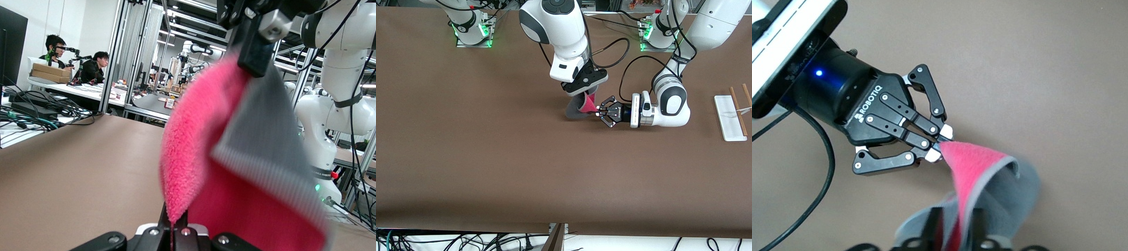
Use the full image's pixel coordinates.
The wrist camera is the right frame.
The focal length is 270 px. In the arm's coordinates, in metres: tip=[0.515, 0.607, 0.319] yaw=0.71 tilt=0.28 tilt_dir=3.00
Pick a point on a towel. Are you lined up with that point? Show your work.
Towel: at (961, 156)
Going straight down, the gripper lands at: (958, 224)
Error right in the picture ≈ -0.001 m
Error up in the picture ≈ 0.040 m
Picture right, in the arm's axes = (cos(yaw), sin(yaw)) = (cos(0.71), sin(0.71)) = (0.758, 0.652)
Picture up, in the arm's axes = (-sin(yaw), cos(yaw)) = (-0.652, 0.758)
Move = error right * picture right + error up * picture up = -0.001 * (0.758, 0.652) + 0.040 * (-0.652, 0.758) = (-0.027, 0.030) m
Goal = tip + move = (0.515, 0.607) + (-0.027, 0.030) = (0.488, 0.637) m
Length of the move = sqrt((-0.027)^2 + 0.030^2) = 0.040 m
Lined up (within 0.02 m)? 0.040 >= 0.02, so no
